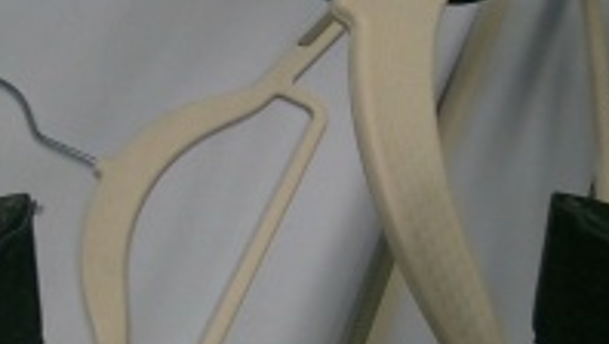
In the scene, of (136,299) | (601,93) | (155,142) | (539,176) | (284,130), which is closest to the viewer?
(136,299)

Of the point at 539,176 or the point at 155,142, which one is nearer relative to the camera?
the point at 155,142

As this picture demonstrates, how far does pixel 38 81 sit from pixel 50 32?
0.027m

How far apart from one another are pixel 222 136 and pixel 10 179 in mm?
89

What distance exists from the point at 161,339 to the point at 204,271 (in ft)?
0.102

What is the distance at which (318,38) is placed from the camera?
0.324 meters

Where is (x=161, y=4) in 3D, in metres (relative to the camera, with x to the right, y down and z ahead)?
(-0.068, -0.079, 0.312)

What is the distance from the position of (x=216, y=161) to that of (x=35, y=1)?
11.4cm

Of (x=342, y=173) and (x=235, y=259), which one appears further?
(x=342, y=173)

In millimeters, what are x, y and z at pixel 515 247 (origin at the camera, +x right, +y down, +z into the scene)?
(88, 33, 297)

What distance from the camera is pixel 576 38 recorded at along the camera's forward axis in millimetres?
373

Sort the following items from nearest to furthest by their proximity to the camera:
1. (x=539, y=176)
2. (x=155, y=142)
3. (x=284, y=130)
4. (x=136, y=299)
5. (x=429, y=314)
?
1. (x=429, y=314)
2. (x=136, y=299)
3. (x=155, y=142)
4. (x=284, y=130)
5. (x=539, y=176)

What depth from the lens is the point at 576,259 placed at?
92 mm

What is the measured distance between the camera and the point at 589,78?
1.180 ft

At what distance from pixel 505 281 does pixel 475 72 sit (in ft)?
0.352

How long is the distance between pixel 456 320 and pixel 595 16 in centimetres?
31.7

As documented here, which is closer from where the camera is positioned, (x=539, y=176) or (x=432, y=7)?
(x=432, y=7)

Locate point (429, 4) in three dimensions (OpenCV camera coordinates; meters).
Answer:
(0.025, -0.034, 0.143)

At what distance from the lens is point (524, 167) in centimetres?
32.0

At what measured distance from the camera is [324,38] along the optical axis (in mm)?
325

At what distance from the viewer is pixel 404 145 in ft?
0.387

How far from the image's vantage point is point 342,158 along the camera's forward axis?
0.296 m

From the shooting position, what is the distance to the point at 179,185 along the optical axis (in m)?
0.268
